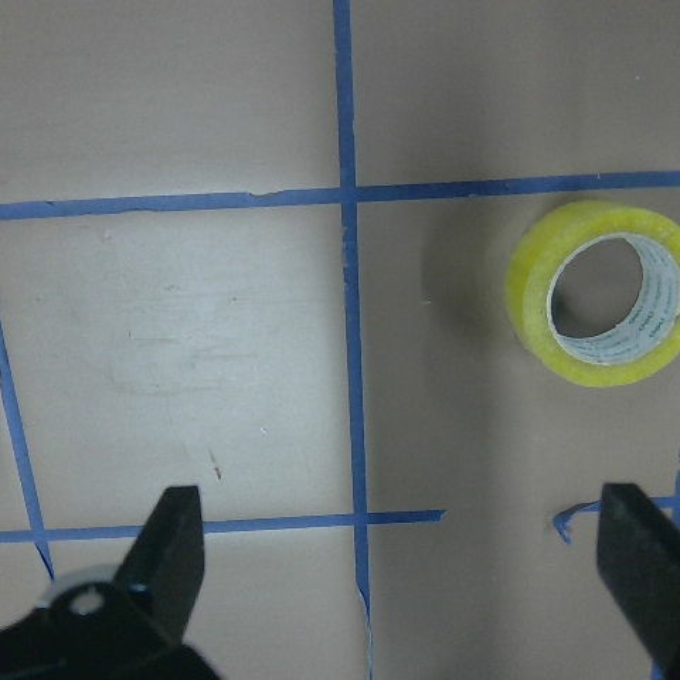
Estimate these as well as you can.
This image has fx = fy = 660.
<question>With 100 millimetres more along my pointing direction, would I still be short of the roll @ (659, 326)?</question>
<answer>Yes</answer>
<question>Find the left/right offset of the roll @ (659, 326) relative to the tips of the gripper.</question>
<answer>Something like 17.6 centimetres right.</answer>
